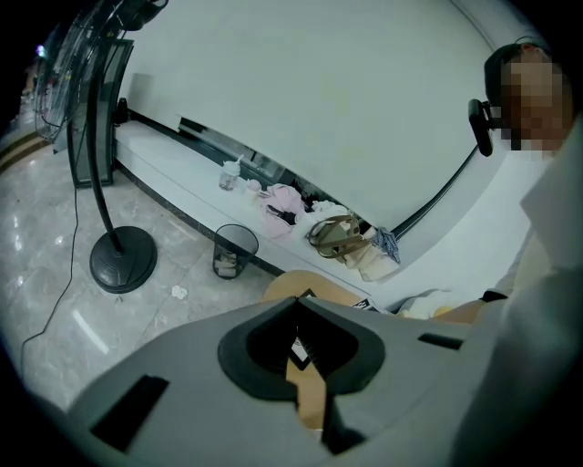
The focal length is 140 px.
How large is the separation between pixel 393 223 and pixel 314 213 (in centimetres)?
62.3

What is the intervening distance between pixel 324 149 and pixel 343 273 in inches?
29.41

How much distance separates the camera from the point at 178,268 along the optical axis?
62.5 cm

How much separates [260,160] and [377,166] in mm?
903

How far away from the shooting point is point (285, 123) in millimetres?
593

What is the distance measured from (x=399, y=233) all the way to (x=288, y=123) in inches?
40.77

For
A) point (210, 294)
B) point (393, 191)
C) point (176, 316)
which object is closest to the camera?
point (176, 316)

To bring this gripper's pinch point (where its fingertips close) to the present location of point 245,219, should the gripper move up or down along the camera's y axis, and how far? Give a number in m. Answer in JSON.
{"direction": "up", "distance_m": 0.118}

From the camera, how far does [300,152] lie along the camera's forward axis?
0.68m

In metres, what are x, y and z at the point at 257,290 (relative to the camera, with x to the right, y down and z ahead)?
(-0.229, 0.377, 0.818)

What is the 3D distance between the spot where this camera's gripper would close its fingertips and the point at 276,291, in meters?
0.32

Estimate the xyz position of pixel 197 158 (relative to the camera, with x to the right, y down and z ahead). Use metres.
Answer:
(-0.668, -0.508, 0.775)

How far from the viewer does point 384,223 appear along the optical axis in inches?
35.05

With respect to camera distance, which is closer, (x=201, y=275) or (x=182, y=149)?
(x=201, y=275)

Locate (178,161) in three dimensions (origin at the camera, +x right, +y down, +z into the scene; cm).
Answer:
(-73.4, -44.2, 66.7)

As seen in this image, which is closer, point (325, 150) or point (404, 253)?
point (325, 150)

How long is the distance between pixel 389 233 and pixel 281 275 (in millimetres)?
795

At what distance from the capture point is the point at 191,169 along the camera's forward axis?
694 mm

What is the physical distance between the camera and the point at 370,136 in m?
0.57

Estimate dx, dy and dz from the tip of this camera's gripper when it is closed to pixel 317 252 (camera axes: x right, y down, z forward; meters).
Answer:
(0.128, 0.065, 0.651)

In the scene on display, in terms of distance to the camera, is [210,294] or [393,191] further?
[393,191]

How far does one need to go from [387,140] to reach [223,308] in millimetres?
1259

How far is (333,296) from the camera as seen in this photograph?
0.50 metres

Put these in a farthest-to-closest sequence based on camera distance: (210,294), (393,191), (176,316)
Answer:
(393,191)
(210,294)
(176,316)

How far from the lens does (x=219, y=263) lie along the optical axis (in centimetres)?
77.5

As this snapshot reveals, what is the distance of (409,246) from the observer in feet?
2.56

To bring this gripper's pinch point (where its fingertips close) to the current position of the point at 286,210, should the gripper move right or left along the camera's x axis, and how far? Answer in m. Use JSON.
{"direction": "left", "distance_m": 0.046}
